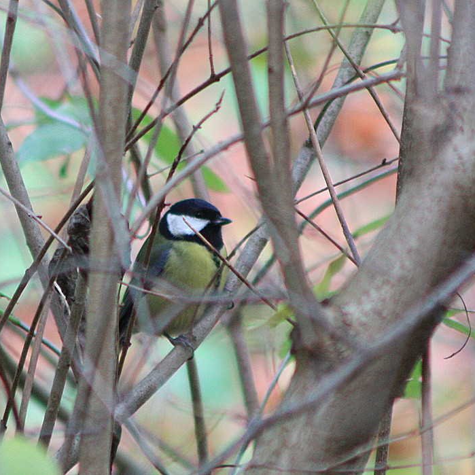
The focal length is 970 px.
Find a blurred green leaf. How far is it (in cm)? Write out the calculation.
Position in the image: (57, 130)
Endpoints: (20, 163), (87, 102)
Size in the image = √((87 − 20)² + (163 − 102)²) = 91 px
Actual size ≈ 8.0 cm
Depth = focal length × actual size / size in the image = 970 × 8.0 / 91 = 85.3 cm
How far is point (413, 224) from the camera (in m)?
0.549
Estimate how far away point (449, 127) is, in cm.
55.5
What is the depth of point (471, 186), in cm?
54.5
